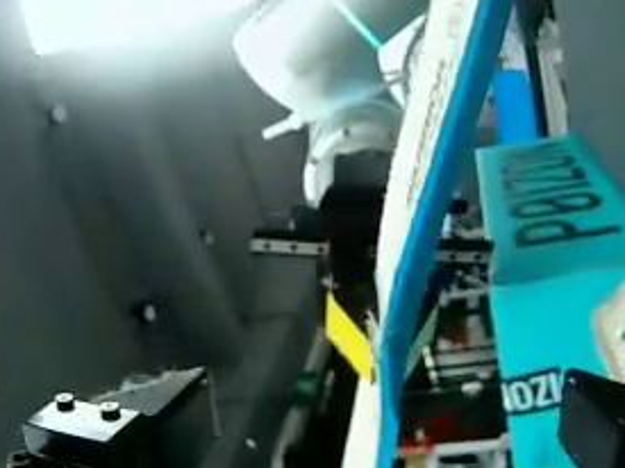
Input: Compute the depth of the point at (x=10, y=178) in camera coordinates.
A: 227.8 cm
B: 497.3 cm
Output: A: 227.8 cm
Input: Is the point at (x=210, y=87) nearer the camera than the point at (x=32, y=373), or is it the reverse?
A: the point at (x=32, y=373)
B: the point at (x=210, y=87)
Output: A: the point at (x=32, y=373)
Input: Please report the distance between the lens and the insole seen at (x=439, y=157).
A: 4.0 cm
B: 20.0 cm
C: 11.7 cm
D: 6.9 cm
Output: C: 11.7 cm
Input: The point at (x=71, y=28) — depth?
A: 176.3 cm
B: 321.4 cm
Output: A: 176.3 cm
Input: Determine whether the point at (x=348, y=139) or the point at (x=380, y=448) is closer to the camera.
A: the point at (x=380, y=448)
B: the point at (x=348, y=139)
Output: A: the point at (x=380, y=448)
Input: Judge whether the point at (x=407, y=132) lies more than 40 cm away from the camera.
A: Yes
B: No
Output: B: No
